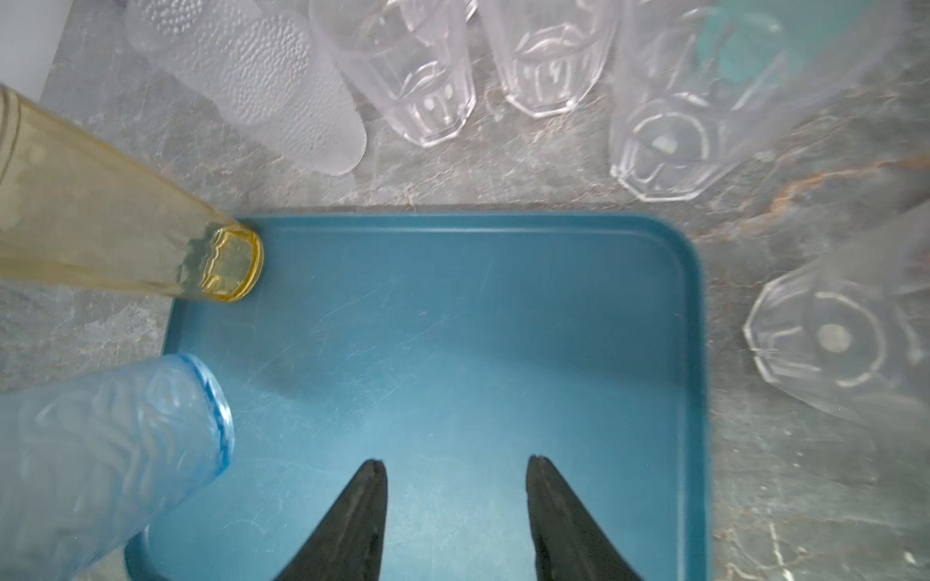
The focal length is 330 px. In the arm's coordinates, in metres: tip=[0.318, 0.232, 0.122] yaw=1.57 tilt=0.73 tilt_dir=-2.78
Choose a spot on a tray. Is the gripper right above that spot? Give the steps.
Tray: at (447, 345)
Going straight down, the gripper lands at: (506, 415)
Error right in the image ≈ -0.036 m
Error up in the image ≈ 0.039 m
Image right, in the arm's axes = (cos(yaw), sin(yaw)) = (cos(1.57), sin(1.57)) = (0.001, 1.000)
Image up, in the arm's axes = (-sin(yaw), cos(yaw)) = (-1.000, 0.001)
Move = error right * image right + error up * image up = -0.036 * (0.001, 1.000) + 0.039 * (-1.000, 0.001) = (-0.039, -0.036) m
New position = tip + move = (0.318, 0.232) + (-0.039, -0.036) = (0.279, 0.196) m
Distance to move = sqrt((-0.039)^2 + (-0.036)^2) = 0.053 m
Lined up (within 0.02 m)? 0.053 >= 0.02, so no
